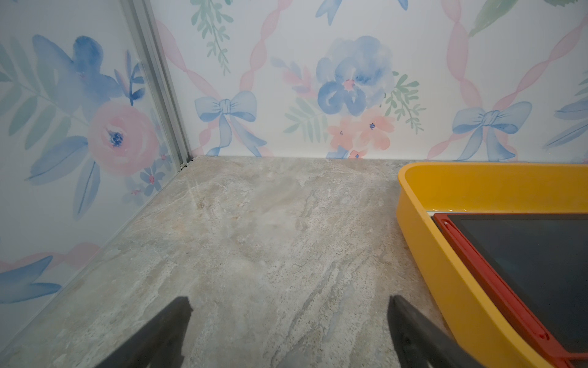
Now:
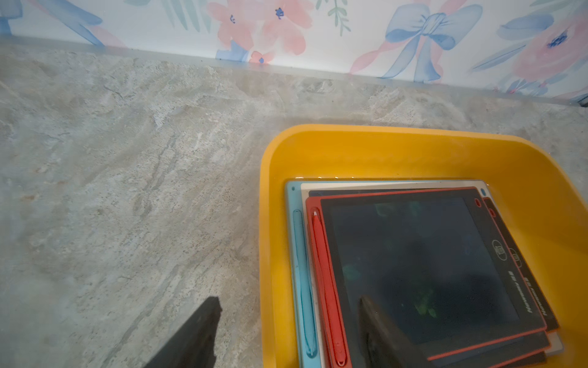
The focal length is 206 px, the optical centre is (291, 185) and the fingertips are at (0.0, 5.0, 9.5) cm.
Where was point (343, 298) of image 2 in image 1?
[510, 282]
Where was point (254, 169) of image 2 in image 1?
[375, 208]
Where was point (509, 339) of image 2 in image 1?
out of view
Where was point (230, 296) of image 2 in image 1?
[384, 289]
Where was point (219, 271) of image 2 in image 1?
[369, 270]
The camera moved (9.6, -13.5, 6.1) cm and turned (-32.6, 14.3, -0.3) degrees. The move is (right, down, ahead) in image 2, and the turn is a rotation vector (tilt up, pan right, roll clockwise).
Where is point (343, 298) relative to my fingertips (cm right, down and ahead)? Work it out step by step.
Same point in image 1: (510, 282)
Lens distortion: small
Corrected for the turn = (510, 282) rotated by (32.6, -14.3, 0.3) degrees = (411, 153)
Shift in y = 153 - 298 = -145 px
Pixels from centre = 153 - 185 = -32 px
Depth = (focal length * move down - pixels from centre * move ahead) / shift = (206 * (-13.5) - (-32) * 6.1) / (-145) = (-2781 - (-195.2)) / (-145) = -2585.8 / (-145) = 17.8 cm
Right of the camera ≈ 4.6 cm
Down from the camera ≈ 9.2 cm
From the fingertips = (right, down, depth) - fingertips = (4.6, 9.2, 17.8) - (0.0, 5.0, 9.5) = (4.6, 4.2, 8.3) cm
Would closing now pinch that exact spot? no
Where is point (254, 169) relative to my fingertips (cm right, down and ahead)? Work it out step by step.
Same point in image 1: (375, 208)
Lens distortion: small
Corrected for the turn = (375, 208) rotated by (32.6, -14.3, 0.3) degrees = (324, 86)
Shift in y = 86 - 169 = -83 px
Pixels from centre = 86 - 185 = -99 px
Depth = (focal length * move down - pixels from centre * move ahead) / shift = (206 * (-13.5) - (-99) * 6.1) / (-83) = (-2781 - (-603.9)) / (-83) = -2177.1 / (-83) = 26.2 cm
Right of the camera = (x - centre x) * depth / focal length = (254 - 291) * 26.2 / 206 = -4.7 cm
Down from the camera = (y - centre y) * depth / focal length = (169 - 185) * 26.2 / 206 = -2.0 cm
From the fingertips = (right, down, depth) - fingertips = (-4.7, -2.0, 26.2) - (0.0, 5.0, 9.5) = (-4.7, -7.0, 16.7) cm
Would closing now pinch that exact spot? no
